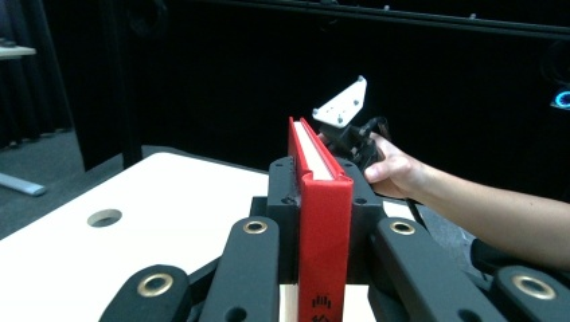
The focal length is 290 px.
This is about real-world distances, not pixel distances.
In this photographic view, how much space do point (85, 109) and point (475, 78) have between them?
5.795 feet

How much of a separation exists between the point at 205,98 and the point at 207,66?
174mm

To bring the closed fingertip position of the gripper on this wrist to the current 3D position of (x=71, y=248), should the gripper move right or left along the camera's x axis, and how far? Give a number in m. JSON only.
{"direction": "left", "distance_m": 0.307}

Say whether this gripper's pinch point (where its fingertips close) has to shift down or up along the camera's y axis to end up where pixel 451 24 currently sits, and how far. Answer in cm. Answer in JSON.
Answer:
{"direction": "up", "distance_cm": 50.8}

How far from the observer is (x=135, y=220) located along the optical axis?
1.540 ft

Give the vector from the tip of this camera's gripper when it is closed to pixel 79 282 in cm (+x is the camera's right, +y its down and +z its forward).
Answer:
(-26.3, 14.3, 24.4)

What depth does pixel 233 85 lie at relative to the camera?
1.502 metres

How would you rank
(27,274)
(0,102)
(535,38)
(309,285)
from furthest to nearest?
(0,102)
(535,38)
(27,274)
(309,285)

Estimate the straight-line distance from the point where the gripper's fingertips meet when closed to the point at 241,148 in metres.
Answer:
1.544

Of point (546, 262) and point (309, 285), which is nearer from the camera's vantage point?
point (309, 285)

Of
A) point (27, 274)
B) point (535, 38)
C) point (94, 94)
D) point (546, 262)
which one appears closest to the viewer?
point (27, 274)

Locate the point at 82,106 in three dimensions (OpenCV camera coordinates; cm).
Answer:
(-99.4, -26.9, 142.2)

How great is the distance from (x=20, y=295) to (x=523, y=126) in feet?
5.029

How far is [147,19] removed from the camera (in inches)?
59.43

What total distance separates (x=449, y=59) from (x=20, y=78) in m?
2.606

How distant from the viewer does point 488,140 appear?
3.984 ft

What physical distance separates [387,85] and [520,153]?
0.615 metres

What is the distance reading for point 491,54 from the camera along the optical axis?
109.1 centimetres

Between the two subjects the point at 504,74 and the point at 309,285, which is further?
the point at 504,74

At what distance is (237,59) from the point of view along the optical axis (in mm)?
1441

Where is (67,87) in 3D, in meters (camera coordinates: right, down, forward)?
(-1.005, -0.340, 1.339)

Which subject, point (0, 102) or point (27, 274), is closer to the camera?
point (27, 274)

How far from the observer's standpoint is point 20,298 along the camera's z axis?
1.087 ft

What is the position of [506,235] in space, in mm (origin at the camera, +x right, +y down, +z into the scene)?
(297, 100, 389)

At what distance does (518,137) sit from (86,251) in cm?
146.8

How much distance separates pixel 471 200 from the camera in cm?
38.3

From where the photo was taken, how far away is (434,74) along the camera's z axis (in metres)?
1.177
